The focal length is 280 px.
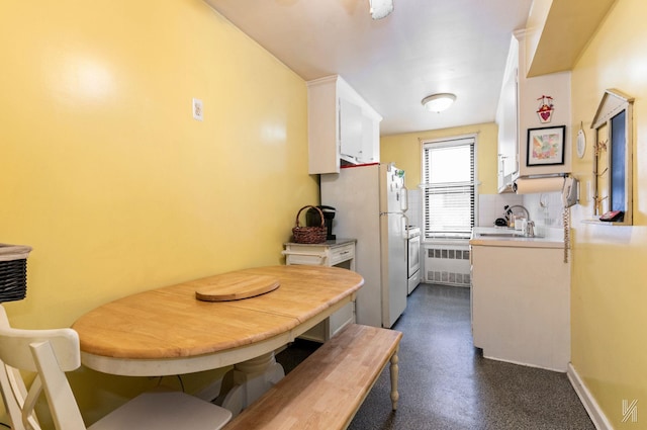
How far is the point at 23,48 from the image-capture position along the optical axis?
106cm

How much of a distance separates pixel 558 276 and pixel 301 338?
204cm

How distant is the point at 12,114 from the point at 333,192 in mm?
2271

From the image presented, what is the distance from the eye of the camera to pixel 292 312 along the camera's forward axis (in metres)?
1.07

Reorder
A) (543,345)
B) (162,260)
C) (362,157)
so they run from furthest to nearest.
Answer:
(362,157) → (543,345) → (162,260)

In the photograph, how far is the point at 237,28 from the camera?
2025 millimetres

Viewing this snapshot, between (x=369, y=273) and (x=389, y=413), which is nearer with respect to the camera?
(x=389, y=413)

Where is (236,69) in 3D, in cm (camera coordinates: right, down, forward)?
(-62, -103, 202)

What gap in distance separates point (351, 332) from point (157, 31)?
201 centimetres

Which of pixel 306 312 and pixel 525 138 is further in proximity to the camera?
pixel 525 138

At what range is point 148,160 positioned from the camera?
4.82 feet

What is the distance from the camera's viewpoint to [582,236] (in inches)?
68.5

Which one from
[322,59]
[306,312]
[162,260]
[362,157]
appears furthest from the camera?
[362,157]

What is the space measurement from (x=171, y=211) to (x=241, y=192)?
55 cm

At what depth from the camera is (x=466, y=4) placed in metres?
1.77

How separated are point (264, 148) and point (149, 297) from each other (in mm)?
1374

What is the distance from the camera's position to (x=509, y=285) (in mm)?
2129

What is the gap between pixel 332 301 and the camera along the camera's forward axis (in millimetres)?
1223

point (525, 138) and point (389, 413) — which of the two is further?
point (525, 138)

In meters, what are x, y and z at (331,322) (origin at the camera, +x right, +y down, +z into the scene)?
(0.07, 0.92, 2.46)

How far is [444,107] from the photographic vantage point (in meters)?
3.15

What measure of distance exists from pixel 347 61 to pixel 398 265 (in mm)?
2019

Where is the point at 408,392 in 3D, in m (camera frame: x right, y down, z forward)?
(0.54, 1.13, 1.81)
